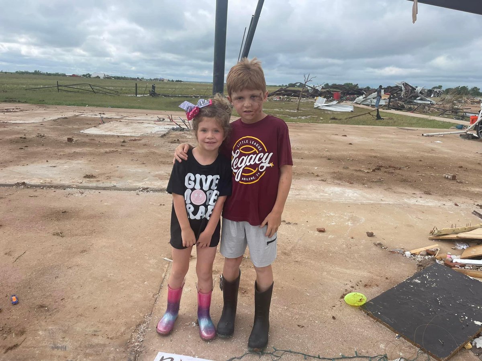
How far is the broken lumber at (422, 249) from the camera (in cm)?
330.5
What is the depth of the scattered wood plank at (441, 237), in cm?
358.2
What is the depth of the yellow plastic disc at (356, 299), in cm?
244.7
